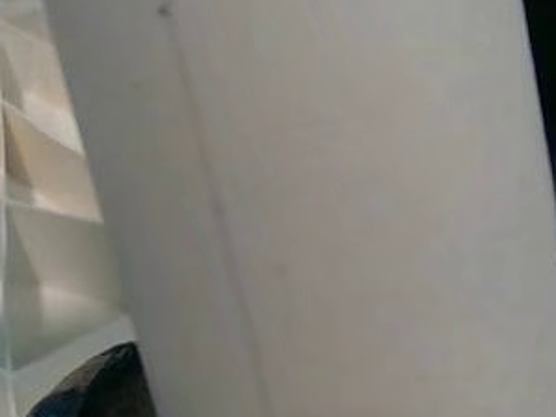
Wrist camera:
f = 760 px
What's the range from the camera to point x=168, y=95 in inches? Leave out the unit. 2.5
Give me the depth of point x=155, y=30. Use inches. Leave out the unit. 2.5
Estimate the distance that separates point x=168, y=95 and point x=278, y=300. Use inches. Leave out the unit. 0.8
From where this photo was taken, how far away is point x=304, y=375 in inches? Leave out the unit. 2.5
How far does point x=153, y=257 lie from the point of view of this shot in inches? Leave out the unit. 2.7
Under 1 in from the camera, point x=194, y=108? No
